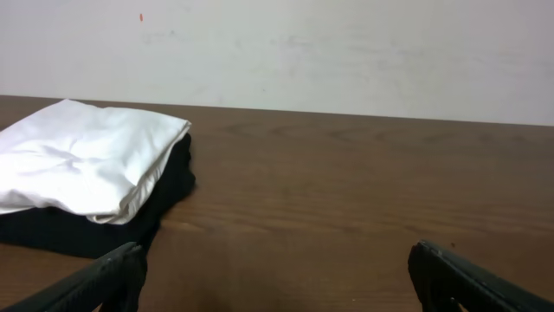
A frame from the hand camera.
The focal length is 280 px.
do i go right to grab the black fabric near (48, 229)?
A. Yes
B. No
B. No
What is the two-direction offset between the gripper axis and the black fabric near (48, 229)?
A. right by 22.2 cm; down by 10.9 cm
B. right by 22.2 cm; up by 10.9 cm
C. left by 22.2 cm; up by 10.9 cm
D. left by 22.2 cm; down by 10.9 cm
D. left by 22.2 cm; down by 10.9 cm
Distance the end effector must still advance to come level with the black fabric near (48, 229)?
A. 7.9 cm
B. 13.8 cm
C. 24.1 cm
B. 13.8 cm
